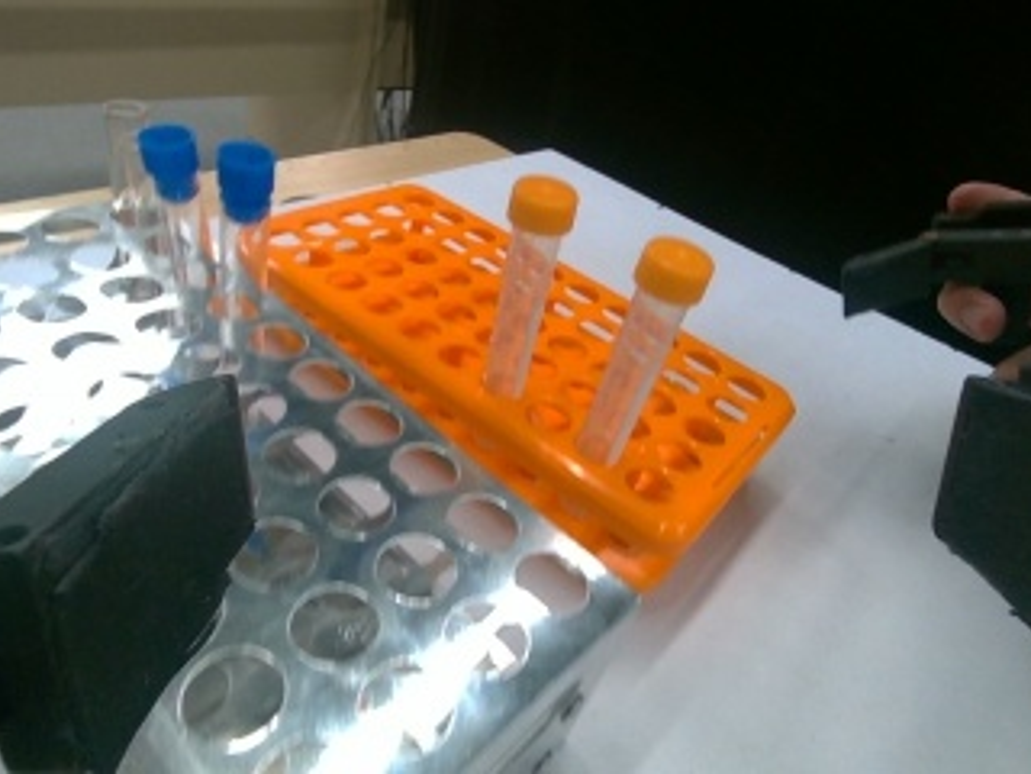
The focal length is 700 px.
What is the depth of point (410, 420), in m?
0.207
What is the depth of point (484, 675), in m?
0.148
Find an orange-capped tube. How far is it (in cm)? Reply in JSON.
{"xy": [671, 275], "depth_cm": 19.5}
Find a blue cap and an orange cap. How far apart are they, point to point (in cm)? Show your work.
Blue cap: pixel (246, 166), depth ~ 19.3 cm
Orange cap: pixel (546, 201), depth ~ 21.2 cm
Gap in the image plane ~ 8.4 cm
Depth gap = 21.2 - 19.3 = 1.9 cm
Distance = sqrt(gap in the image plane**2 + depth gap**2) = sqrt(8.4**2 + 1.9**2) = 8.6 cm
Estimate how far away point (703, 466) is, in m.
0.257
